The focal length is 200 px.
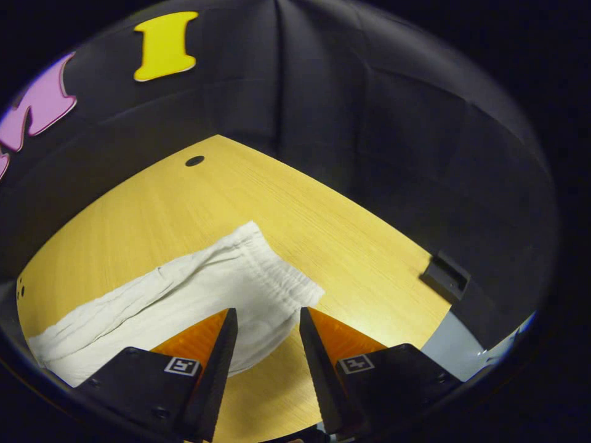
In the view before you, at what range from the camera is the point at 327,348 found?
0.081 metres

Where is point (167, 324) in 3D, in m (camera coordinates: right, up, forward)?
(-0.146, -0.140, 0.166)

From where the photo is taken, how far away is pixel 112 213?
326 millimetres

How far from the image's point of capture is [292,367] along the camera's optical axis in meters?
0.148

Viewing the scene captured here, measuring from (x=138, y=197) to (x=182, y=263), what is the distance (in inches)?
11.58

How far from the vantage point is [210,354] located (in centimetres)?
6.8

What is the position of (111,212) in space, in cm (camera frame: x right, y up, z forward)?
(-44.4, 3.0, 32.7)

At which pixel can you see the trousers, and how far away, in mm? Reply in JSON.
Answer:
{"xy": [164, 307], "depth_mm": 182}

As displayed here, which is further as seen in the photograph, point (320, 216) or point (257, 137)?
point (257, 137)

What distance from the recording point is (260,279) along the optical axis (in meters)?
0.220

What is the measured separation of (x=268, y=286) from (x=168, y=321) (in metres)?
0.134

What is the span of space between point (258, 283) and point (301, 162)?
602 mm

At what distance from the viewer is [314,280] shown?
0.716 feet

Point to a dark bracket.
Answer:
(444, 277)

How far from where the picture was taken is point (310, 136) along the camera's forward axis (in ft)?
2.052

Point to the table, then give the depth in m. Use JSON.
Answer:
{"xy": [349, 247], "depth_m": 0.250}

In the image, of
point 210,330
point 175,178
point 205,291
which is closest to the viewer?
point 210,330

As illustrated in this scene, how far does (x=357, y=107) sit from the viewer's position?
0.473m

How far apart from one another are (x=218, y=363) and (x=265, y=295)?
14.5 centimetres

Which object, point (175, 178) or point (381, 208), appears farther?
point (381, 208)
